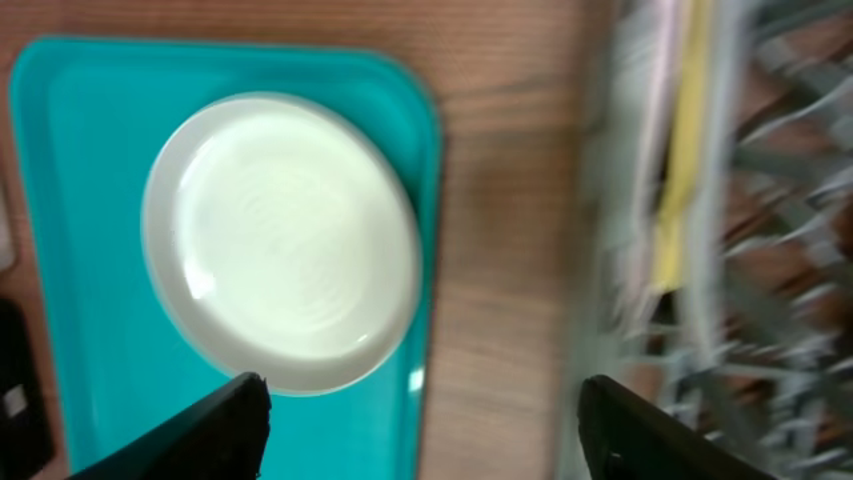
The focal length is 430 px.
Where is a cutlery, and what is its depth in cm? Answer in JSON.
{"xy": [687, 147], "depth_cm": 18.6}
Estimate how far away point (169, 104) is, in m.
0.28
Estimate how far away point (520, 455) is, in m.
0.27
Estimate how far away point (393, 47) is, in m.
0.23
